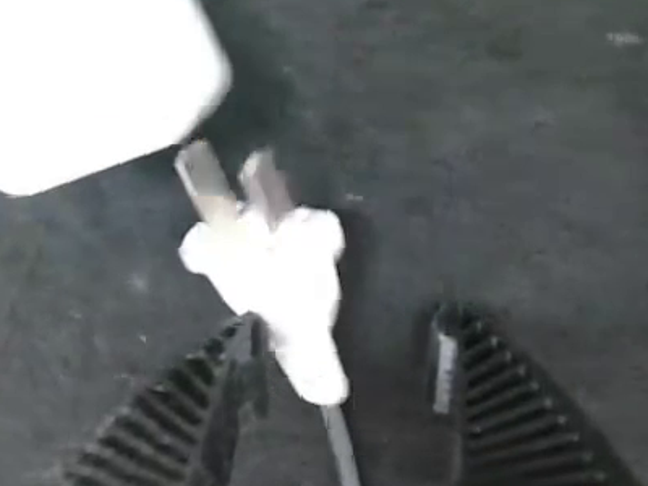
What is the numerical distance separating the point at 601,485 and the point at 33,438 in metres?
0.11

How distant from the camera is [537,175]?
102 millimetres

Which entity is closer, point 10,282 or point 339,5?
point 339,5

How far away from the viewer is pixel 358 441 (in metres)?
0.14

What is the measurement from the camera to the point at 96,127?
0.09 metres

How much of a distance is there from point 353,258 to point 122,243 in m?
0.04

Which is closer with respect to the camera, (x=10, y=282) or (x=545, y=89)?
(x=545, y=89)

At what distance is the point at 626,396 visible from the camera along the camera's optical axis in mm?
121

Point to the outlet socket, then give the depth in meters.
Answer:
(21, 7), 0.078 meters

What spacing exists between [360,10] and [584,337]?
0.201 ft

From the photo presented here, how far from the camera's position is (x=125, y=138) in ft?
0.28

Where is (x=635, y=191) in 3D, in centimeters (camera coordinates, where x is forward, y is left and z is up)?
(10.1, -4.3, 0.7)

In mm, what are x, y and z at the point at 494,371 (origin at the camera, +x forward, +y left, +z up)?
(107, -25, -19)

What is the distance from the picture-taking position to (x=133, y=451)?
9.4 centimetres

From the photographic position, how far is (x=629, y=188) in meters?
0.10

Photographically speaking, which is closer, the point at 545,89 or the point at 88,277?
the point at 545,89

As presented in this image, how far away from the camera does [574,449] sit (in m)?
0.09

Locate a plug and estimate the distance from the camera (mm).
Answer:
(271,264), 109 mm

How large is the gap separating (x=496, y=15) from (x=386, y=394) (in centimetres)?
6.6
